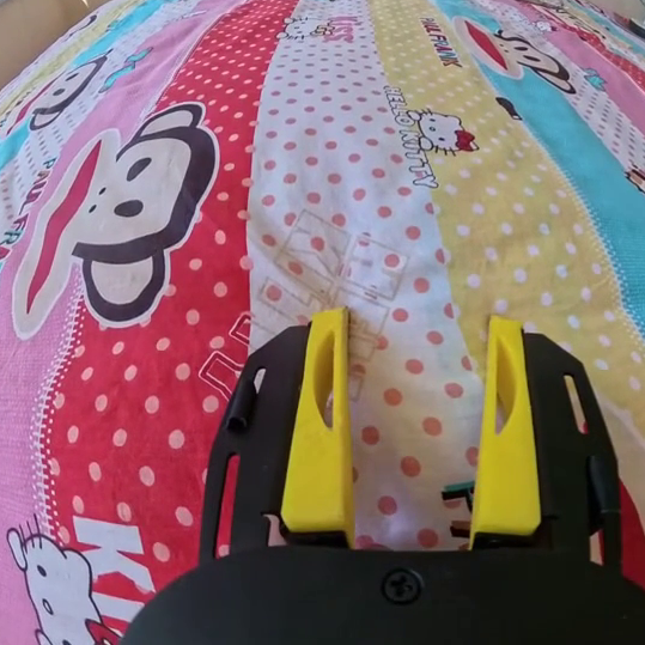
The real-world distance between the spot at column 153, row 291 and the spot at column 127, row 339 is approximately 3 centimeters.
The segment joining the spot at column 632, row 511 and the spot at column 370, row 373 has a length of 15 centimeters.
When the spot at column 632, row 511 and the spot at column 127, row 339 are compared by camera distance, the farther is the spot at column 127, row 339.
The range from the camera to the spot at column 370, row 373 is 15 centimeters.
